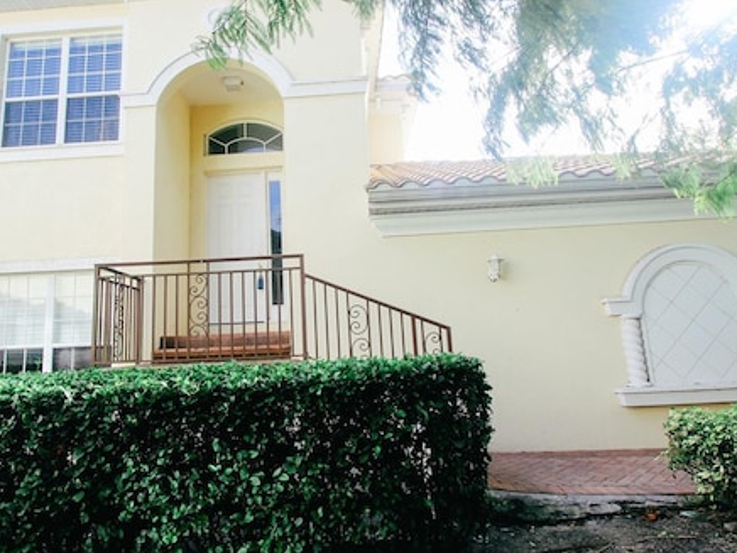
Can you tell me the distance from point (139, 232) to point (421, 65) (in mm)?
4820

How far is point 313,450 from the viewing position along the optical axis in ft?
11.8

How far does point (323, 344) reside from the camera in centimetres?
718

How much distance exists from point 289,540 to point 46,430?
1.66m

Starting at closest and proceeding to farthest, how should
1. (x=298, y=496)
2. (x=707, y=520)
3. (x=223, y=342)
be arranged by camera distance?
(x=298, y=496) < (x=707, y=520) < (x=223, y=342)

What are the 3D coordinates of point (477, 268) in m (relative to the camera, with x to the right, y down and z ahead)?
(1.39, -0.12, 7.31)

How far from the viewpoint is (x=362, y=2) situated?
13.4ft

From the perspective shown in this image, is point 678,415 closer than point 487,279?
Yes

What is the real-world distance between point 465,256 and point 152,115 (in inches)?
189

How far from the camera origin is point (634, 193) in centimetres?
724

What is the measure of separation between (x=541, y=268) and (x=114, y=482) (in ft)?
18.6

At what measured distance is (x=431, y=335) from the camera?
7064 mm

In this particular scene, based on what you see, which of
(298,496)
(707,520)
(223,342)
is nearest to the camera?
(298,496)

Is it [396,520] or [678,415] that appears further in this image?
[678,415]

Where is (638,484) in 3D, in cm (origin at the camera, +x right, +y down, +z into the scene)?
(248, 192, 546)

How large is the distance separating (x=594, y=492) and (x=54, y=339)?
22.2 feet

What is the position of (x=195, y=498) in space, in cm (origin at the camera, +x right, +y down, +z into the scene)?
(-107, 135, 338)

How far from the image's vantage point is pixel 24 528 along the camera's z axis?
3.25 metres

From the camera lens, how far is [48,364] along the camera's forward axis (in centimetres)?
735

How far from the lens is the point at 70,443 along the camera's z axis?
339 centimetres

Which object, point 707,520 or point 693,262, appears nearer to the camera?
point 707,520

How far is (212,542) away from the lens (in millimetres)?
3404

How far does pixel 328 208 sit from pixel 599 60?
13.8 ft
